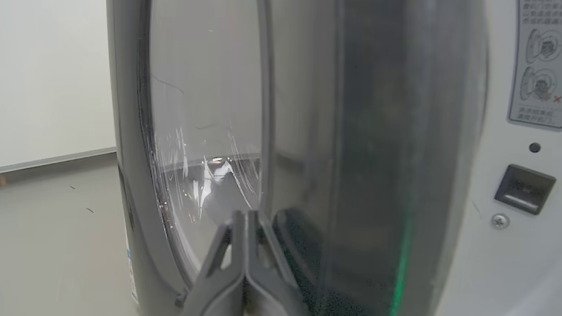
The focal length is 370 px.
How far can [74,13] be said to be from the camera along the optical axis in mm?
1091

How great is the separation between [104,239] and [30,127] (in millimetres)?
477

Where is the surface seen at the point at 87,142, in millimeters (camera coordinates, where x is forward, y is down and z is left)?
(1186, -60, 660)

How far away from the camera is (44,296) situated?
2.129 feet

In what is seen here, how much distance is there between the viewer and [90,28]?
1.129 metres

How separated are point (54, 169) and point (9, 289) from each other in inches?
29.35

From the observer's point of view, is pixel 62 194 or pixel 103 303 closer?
pixel 103 303

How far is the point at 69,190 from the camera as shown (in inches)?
44.03

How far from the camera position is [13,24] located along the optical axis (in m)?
0.985

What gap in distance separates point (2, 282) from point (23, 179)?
0.646 metres

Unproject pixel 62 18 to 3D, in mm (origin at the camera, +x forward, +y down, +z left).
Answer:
(1072, -422, 652)

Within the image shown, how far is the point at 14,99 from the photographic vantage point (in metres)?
1.008

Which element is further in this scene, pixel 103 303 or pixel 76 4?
pixel 76 4

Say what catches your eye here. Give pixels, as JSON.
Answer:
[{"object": "door", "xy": [380, 144]}]

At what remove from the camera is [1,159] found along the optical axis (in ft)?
3.309

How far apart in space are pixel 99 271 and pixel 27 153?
0.572 metres

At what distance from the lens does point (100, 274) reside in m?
0.733
